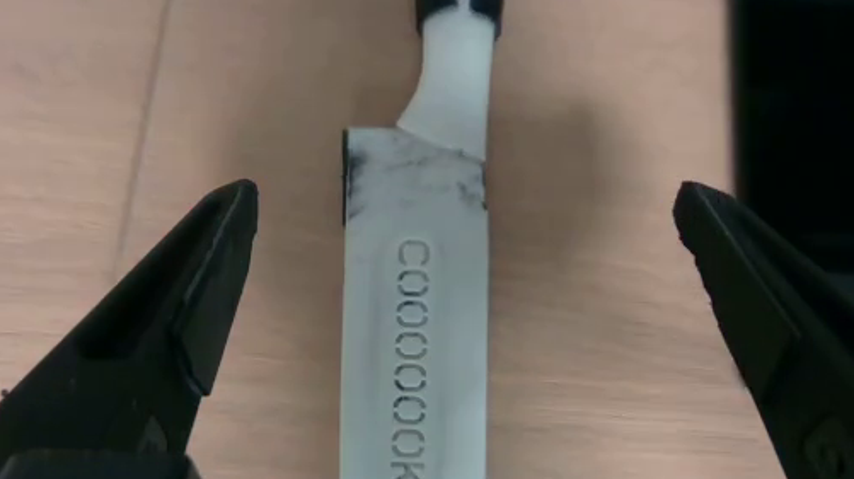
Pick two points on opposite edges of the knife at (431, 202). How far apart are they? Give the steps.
Real size ≈ 4.3 cm
Endpoints: (342, 199), (485, 205)
Size in the image = √((485 − 342)² + (205 − 199)²) = 143 px
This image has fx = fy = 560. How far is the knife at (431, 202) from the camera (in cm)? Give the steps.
Distance from the camera = focal length × real size ÷ size in the image = 560 × 4.3 ÷ 143 = 16.8 cm
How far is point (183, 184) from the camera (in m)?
0.193
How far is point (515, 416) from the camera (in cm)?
18.1
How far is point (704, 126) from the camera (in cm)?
20.6
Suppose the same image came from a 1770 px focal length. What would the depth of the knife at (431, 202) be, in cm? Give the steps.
Distance from the camera = focal length × real size ÷ size in the image = 1770 × 4.3 ÷ 143 = 53.2 cm
